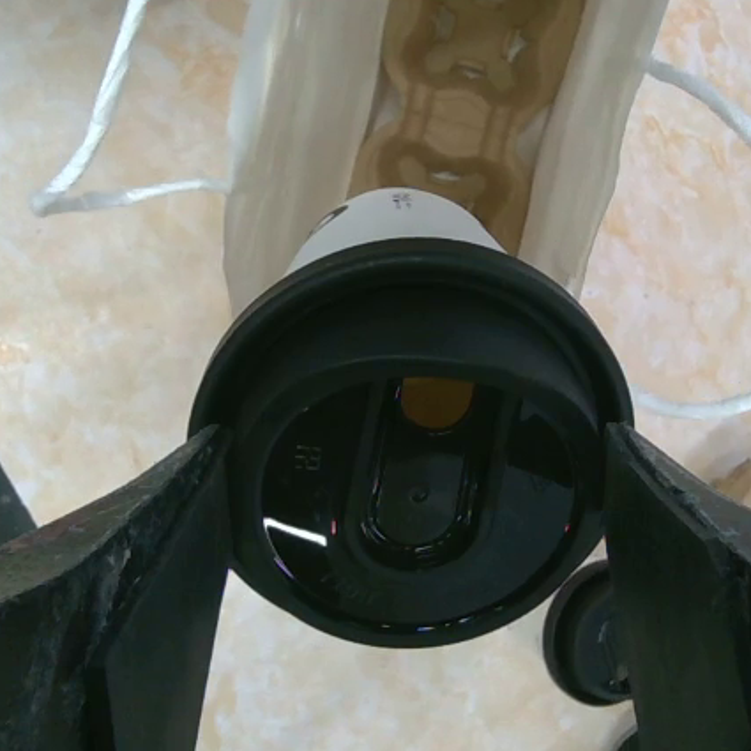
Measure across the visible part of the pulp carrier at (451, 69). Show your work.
Real size ~ 5.5 cm
Edge pixels: (381, 51), (555, 98)
Size in pixels = sqrt((555 - 381)**2 + (98 - 51)**2) = 180 px
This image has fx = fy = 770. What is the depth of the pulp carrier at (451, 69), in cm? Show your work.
Depth = focal length * real size / size in pixels = 770 * 5.5 / 180 = 23.5 cm
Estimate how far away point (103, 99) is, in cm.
46.0
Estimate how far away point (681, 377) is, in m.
0.635
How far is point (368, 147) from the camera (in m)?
0.240
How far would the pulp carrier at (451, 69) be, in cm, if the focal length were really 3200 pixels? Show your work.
Depth = focal length * real size / size in pixels = 3200 * 5.5 / 180 = 97.8 cm
